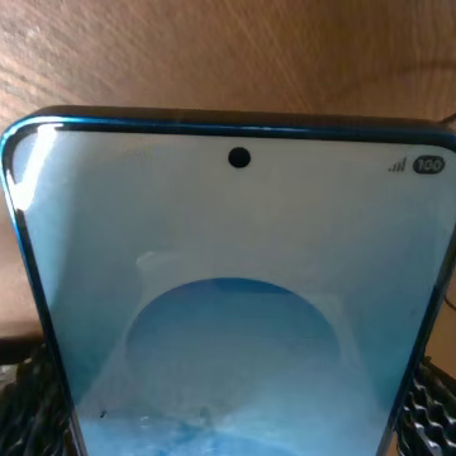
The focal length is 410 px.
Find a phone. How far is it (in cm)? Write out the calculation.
Position in the image: (242, 238)
Opposite edges: (31, 280), (446, 284)
Span in the image = sqrt((446 - 31)^2 + (284 - 280)^2) = 415 px
True span: about 7.4 cm
Depth = focal length * true span / span in the image = 410 * 7.4 / 415 = 7.3 cm
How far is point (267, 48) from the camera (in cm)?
16.2
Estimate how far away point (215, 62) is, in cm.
16.2
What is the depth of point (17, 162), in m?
0.064
